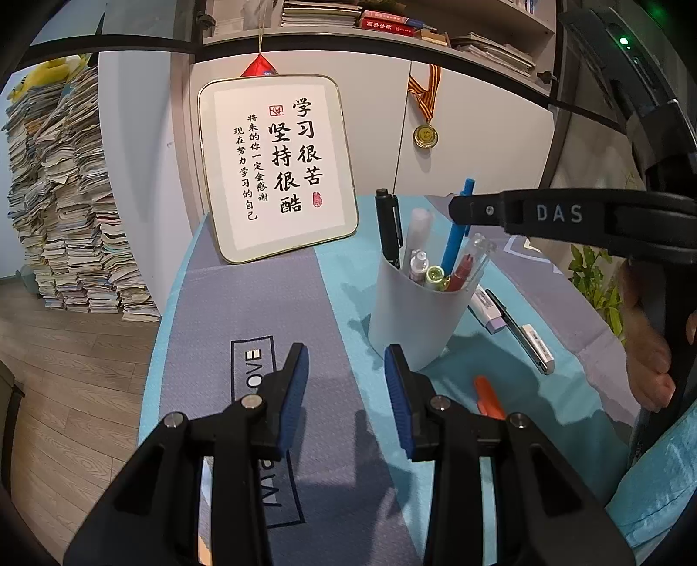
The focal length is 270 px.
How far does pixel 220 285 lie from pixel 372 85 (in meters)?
0.541

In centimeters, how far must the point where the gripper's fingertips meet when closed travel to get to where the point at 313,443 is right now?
8.5

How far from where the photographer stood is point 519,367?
0.218 metres

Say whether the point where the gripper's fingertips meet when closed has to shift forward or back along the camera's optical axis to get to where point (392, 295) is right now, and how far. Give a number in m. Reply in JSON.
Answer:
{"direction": "forward", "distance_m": 0.046}

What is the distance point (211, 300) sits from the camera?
10.04 inches

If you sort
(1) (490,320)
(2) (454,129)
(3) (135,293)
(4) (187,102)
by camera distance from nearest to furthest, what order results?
(1) (490,320)
(4) (187,102)
(2) (454,129)
(3) (135,293)

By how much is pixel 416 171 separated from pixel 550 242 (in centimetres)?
60.2

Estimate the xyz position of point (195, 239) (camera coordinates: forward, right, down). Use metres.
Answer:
(0.339, -0.224, -0.065)

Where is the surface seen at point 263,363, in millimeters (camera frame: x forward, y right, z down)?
(209, -72, 66)

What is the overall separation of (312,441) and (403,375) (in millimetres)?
113

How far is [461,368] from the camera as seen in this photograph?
21.8cm

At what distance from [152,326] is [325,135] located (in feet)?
3.138

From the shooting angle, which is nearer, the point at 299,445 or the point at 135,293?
the point at 299,445

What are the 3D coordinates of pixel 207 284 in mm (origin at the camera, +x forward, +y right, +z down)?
(272, -161, 1)

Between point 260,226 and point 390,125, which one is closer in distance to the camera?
point 260,226

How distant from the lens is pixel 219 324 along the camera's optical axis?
233mm

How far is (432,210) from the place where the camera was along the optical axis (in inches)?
18.34

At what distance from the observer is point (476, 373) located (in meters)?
0.214

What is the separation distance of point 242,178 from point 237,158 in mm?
26

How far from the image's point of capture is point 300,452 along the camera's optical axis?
0.154 m

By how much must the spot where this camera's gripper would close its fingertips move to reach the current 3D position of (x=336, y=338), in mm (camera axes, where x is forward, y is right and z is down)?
(107, -11, 14)

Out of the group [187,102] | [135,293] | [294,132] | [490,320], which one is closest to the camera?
[490,320]

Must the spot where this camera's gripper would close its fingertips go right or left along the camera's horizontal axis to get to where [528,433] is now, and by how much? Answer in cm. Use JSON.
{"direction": "right", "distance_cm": 5.1}

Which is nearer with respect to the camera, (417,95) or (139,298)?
(417,95)

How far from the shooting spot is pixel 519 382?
204 mm

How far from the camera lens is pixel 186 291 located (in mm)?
260

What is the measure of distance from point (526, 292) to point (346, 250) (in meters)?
0.254
